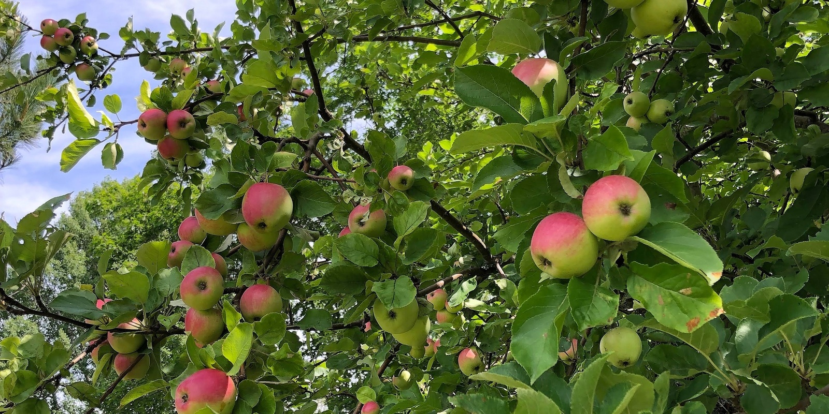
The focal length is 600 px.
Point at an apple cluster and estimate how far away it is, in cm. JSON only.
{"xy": [599, 220], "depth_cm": 51.3}
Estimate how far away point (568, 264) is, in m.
0.536
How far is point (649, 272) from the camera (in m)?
0.512
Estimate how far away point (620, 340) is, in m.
0.732
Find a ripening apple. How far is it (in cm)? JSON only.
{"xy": [616, 208], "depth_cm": 50.7}
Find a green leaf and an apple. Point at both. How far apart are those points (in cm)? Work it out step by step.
Green leaf: at (683, 248), depth ≈ 48.2 cm
Apple: at (563, 246), depth ≈ 53.3 cm
Gap in the image plane ≈ 8.3 cm
Depth gap = 53.3 - 48.2 = 5.1 cm
Straight-line distance = √(gap in the image plane² + depth gap²) = √(8.3² + 5.1²) = 9.7 cm
